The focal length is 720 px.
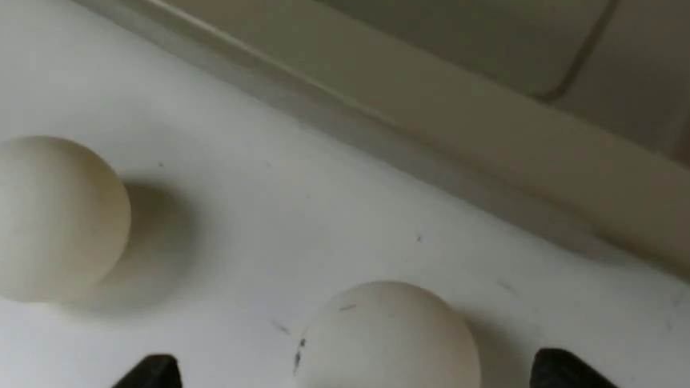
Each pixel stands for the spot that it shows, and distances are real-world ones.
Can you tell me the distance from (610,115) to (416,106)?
0.116 metres

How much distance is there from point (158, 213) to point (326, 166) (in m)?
0.047

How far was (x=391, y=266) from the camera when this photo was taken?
0.189 metres

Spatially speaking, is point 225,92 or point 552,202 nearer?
point 552,202

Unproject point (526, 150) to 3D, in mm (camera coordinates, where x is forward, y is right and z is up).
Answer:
(103, 26, 6)

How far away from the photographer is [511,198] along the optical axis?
0.110 meters

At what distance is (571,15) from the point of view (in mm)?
216

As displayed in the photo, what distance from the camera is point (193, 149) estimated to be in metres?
0.203

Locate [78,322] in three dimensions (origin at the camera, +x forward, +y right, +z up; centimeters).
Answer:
(18.3, -6.8, -3.3)

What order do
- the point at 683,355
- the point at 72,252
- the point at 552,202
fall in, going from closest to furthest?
the point at 552,202, the point at 72,252, the point at 683,355

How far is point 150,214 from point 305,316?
5.1 cm

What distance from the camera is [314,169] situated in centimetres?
20.1

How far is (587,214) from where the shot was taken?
10.1 centimetres

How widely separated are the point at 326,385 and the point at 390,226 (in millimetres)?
59

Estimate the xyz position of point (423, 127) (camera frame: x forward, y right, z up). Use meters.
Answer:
(0.105, 0.011, 0.010)

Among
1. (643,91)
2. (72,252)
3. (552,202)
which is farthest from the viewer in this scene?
(643,91)

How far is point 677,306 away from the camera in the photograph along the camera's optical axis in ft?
0.609

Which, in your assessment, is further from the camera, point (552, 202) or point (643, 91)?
point (643, 91)

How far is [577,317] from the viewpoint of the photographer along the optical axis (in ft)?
0.604

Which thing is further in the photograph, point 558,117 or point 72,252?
point 72,252

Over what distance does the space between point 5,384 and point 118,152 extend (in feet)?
0.220

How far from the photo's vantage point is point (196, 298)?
0.610ft

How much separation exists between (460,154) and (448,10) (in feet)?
0.406
